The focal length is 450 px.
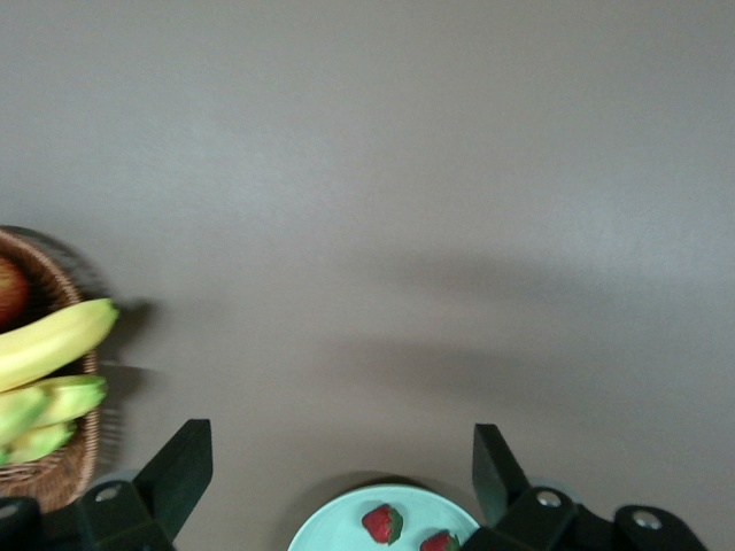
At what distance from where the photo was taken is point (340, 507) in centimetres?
41.0

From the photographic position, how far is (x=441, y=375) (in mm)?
401

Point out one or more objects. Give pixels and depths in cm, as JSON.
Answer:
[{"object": "apple", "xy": [9, 289], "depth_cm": 34.7}]

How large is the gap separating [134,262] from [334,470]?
0.26m

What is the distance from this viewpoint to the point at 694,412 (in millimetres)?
405

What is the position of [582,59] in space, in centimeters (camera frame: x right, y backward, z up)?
(17.5, -36.4, 18.3)

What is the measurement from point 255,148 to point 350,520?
347 mm

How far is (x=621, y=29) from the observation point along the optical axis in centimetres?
36.1

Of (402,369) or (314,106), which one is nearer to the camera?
(314,106)

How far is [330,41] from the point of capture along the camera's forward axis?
363mm

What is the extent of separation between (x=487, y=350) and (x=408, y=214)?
141 mm

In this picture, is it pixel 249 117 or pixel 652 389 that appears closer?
pixel 249 117

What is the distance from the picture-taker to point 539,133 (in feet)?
1.22

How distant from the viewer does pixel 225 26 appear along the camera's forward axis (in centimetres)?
36.2

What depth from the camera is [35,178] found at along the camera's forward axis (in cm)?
37.8

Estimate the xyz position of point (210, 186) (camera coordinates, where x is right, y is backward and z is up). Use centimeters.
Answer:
(-13.7, -38.0, 8.0)

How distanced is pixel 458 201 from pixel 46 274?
1.145ft
